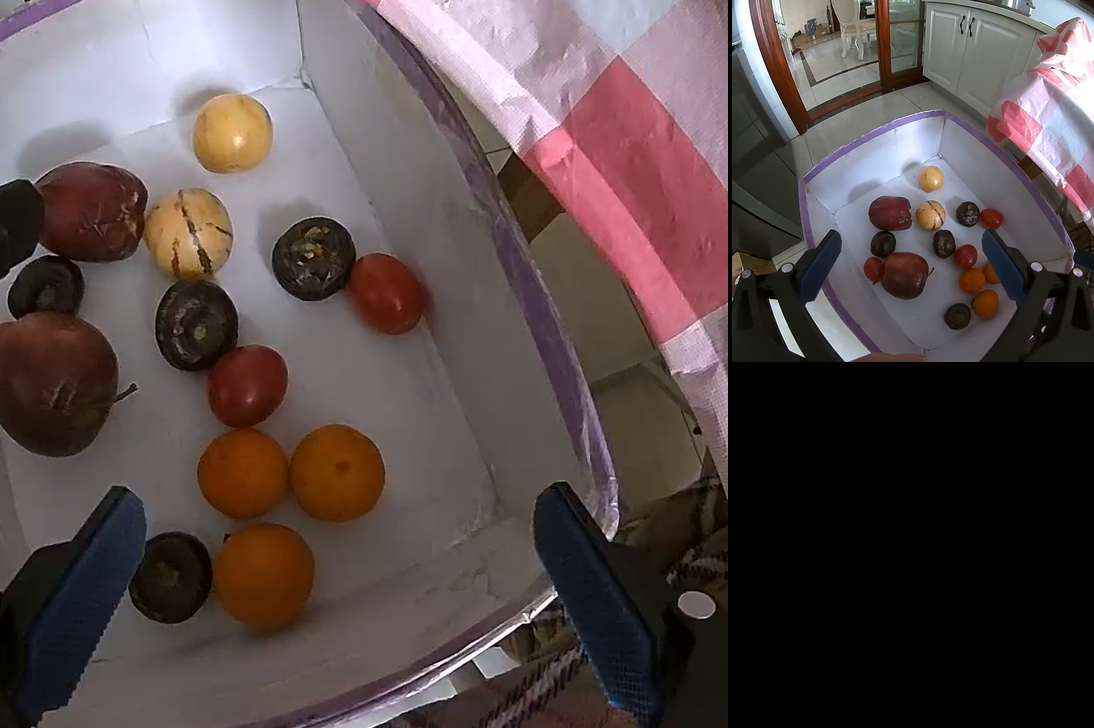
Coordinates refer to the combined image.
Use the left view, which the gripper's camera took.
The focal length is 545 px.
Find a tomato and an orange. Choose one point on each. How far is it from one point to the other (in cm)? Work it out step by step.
Tomato: pixel (248, 386), depth ≈ 23.6 cm
Orange: pixel (264, 576), depth ≈ 20.8 cm
Offset in the image plane ≈ 7.7 cm
Depth offset = 23.6 - 20.8 = 2.8 cm
Distance = √(offset in the image plane² + depth offset²) = √(7.7² + 2.8²) = 8.2 cm
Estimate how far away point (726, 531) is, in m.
0.218
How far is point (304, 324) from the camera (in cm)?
27.2
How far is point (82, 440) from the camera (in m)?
0.227
